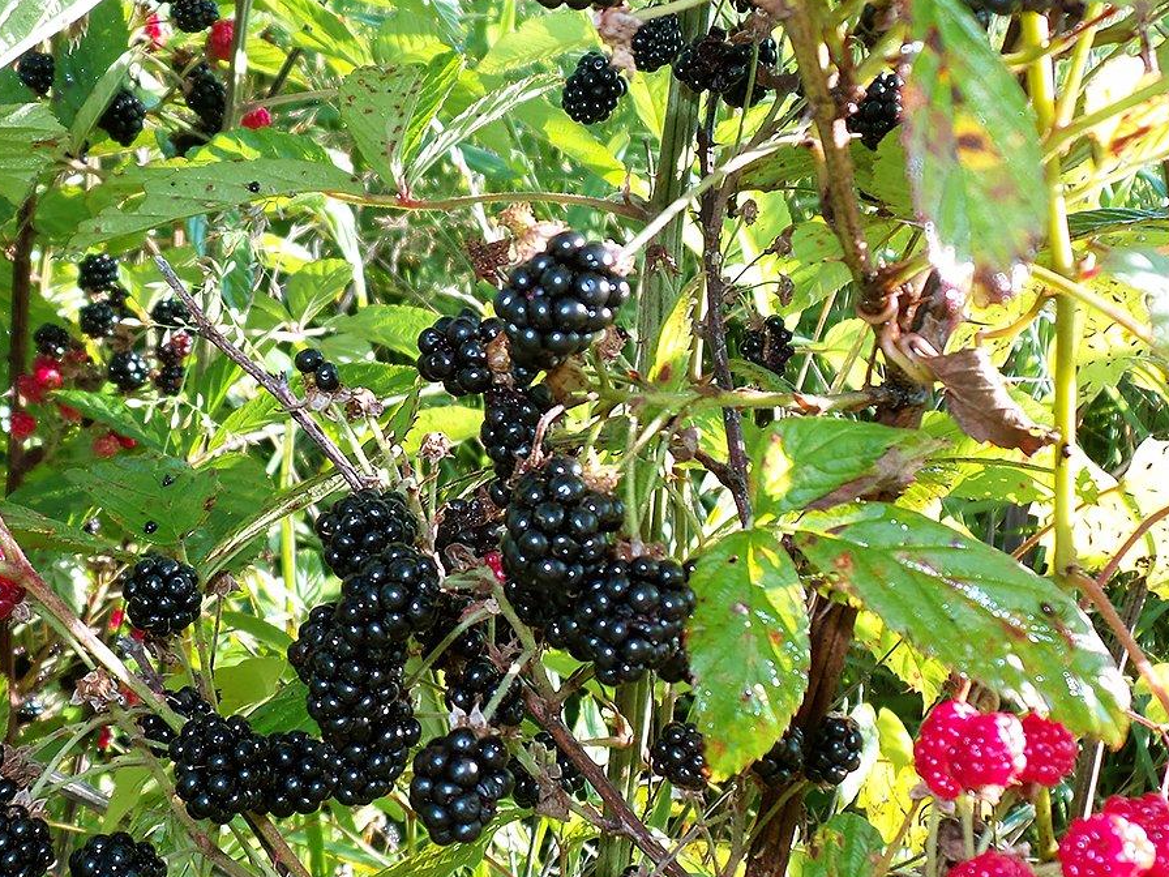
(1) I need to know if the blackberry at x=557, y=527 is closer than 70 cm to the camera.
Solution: Yes
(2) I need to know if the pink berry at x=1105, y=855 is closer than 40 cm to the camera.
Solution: Yes
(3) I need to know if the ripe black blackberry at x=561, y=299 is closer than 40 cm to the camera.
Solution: Yes
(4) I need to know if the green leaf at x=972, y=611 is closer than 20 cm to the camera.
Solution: No
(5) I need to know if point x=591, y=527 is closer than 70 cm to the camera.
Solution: Yes
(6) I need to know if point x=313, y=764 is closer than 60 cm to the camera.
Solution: Yes
